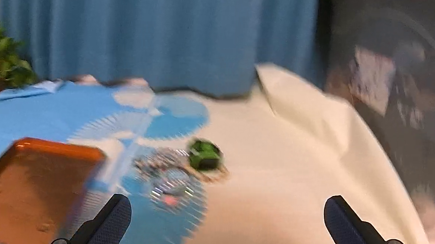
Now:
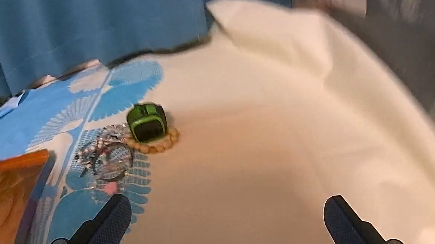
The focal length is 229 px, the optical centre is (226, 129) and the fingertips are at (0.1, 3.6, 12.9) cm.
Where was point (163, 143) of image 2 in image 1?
[216, 177]
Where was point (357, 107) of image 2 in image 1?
[361, 184]
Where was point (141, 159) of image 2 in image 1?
[198, 185]
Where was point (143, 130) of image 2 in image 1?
[203, 162]
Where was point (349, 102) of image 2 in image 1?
[355, 178]
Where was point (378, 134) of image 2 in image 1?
[373, 205]
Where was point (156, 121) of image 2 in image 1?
[217, 159]
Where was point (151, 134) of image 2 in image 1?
[206, 166]
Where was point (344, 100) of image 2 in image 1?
[352, 175]
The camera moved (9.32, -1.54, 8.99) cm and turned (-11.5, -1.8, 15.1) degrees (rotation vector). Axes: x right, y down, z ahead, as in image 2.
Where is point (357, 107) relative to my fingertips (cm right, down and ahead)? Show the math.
In image 1: (361, 184)
Lens distortion: too large to triangulate
Depth by eye ≈ 29.3 cm
Right of the camera ≈ 19.0 cm
Down from the camera ≈ -3.2 cm
Offset = (right, down, depth) - fingertips = (19.0, -3.2, 29.3) - (0.1, 3.6, 12.9) = (18.9, -6.8, 16.4) cm
Would closing now pinch that exact spot? no
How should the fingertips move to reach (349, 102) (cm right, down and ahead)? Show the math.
In image 1: (355, 178)
Lens distortion: too large to triangulate
Depth by eye ≈ 30.6 cm
Right of the camera ≈ 18.4 cm
Down from the camera ≈ -4.0 cm
Offset = (right, down, depth) - fingertips = (18.4, -4.0, 30.6) - (0.1, 3.6, 12.9) = (18.3, -7.6, 17.7) cm
Would closing now pinch that exact spot? no
